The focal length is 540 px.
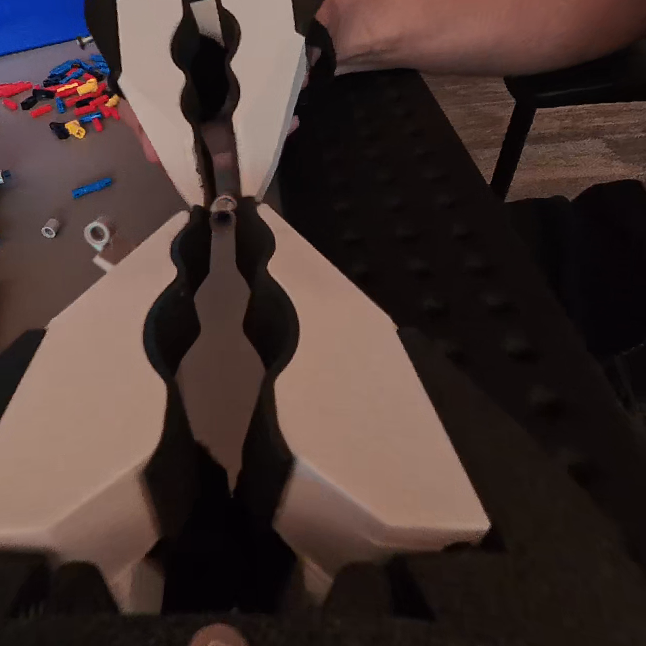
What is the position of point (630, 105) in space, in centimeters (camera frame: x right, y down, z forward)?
(88.7, -66.3, 177.6)

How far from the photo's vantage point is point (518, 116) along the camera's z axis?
79.0 centimetres

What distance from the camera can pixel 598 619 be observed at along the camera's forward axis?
0.065m

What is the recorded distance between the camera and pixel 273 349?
0.333ft

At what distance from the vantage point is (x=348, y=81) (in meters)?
0.342

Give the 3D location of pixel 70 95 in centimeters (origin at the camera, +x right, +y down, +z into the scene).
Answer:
(-19.4, -17.5, 37.5)

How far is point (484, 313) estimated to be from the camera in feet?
0.711

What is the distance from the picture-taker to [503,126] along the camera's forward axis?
65.05 inches

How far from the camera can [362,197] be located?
26.2 centimetres

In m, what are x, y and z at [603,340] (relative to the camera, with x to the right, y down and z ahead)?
(0.139, 0.006, 0.315)

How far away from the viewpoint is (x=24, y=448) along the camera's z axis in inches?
2.74

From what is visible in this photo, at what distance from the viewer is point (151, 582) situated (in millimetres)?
166
